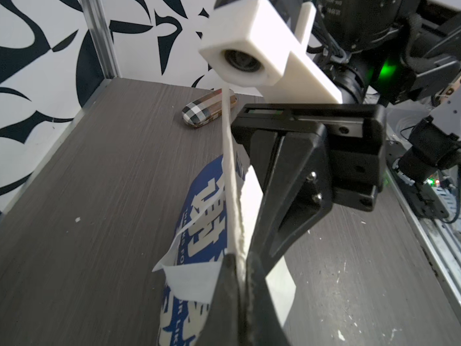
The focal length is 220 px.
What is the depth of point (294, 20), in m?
0.097
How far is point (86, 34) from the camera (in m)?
0.541
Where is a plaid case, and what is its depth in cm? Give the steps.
Position in the image: (201, 110)
Edges: (199, 98), (210, 121)
Apparent size = sqrt((210 - 199)^2 + (121 - 98)^2) = 25 px
Actual size: about 6.1 cm
Distance from the camera = focal length * actual size / apparent size = 220 * 6.1 / 25 = 53.7 cm
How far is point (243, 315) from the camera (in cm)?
6.4
